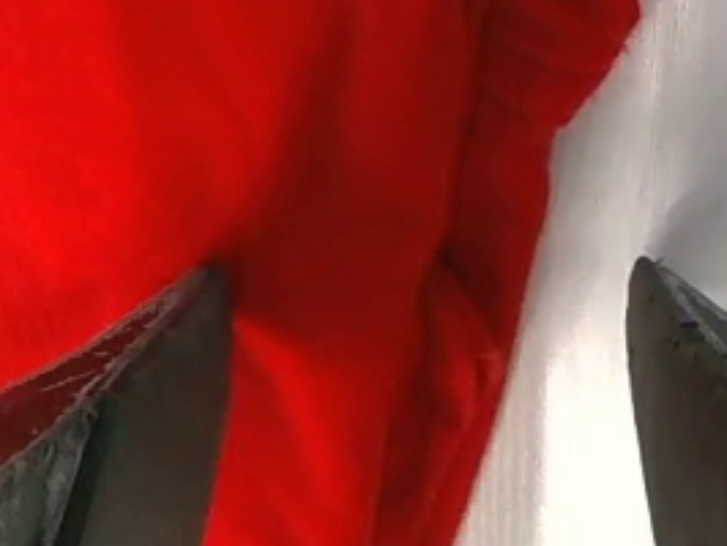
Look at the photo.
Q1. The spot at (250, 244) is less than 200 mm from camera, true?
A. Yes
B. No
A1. A. Yes

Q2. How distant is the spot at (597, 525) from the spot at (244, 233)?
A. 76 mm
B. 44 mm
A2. A. 76 mm

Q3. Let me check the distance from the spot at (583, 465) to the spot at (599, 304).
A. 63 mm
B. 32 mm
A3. B. 32 mm

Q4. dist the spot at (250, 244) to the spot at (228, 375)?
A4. 21 mm

